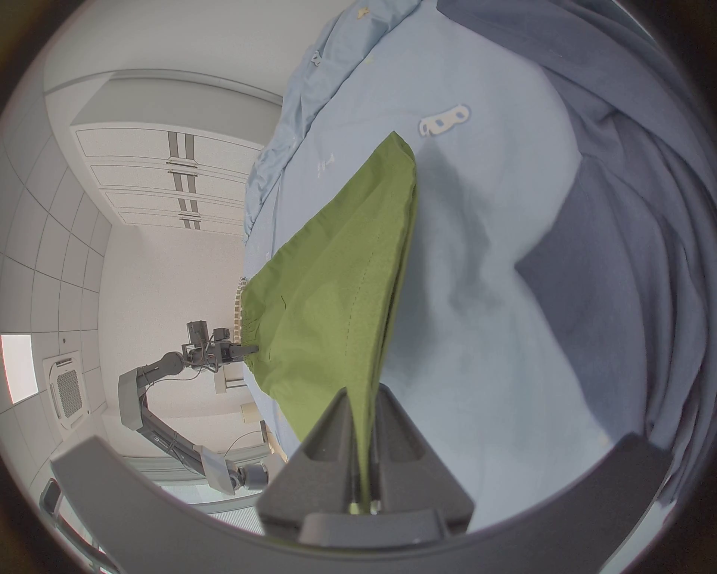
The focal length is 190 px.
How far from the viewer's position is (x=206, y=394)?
2.490 metres

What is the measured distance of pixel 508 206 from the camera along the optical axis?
10.0cm

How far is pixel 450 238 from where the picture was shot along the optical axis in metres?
0.134

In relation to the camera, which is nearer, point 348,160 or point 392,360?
point 392,360

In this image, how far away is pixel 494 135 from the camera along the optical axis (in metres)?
0.101

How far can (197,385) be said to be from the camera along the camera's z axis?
2432 mm

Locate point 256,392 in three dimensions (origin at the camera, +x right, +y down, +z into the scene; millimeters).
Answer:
(-439, 453, 725)

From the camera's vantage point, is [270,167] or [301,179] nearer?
[301,179]

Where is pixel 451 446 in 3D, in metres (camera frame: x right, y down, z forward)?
(0.073, 0.122, 0.115)

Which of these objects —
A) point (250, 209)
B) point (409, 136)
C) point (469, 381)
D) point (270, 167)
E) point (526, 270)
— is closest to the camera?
point (526, 270)

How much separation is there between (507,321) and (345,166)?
0.898ft

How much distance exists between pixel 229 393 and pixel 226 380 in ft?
0.744

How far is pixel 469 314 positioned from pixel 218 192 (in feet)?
6.427

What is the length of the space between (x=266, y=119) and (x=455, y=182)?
1559 mm

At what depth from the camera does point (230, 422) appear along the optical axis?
267.8 cm

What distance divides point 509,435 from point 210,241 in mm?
3008

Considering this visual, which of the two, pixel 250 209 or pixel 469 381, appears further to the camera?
pixel 250 209

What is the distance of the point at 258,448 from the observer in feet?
9.188

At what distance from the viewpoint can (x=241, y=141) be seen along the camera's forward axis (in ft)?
3.003

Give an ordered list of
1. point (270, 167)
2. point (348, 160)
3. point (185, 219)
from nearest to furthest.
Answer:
point (348, 160)
point (270, 167)
point (185, 219)

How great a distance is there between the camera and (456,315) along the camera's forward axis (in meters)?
0.128

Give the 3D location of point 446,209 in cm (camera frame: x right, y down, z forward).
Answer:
(6.9, -6.1, 13.6)

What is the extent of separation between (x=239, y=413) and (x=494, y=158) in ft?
13.796
